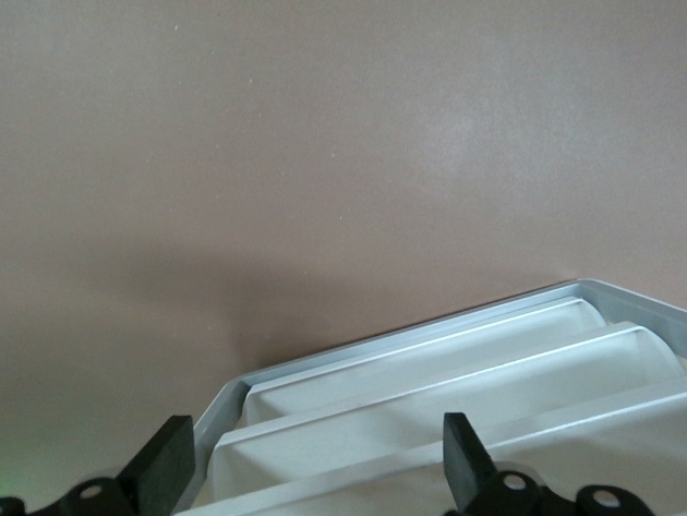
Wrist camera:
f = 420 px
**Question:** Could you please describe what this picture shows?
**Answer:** The picture shows a light grey-framed object with white, curved-ended slots or slats resting on a plain brownish surface, with two black gripper fingers at the bottom edge.

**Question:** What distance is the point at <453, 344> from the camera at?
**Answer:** 0.299 meters

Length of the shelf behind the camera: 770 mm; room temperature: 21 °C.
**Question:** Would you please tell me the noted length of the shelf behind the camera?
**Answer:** The noted length of the shelf is 770 mm.

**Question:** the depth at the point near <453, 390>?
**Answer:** 0.228 meters

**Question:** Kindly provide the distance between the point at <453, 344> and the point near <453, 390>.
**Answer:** 0.075 meters

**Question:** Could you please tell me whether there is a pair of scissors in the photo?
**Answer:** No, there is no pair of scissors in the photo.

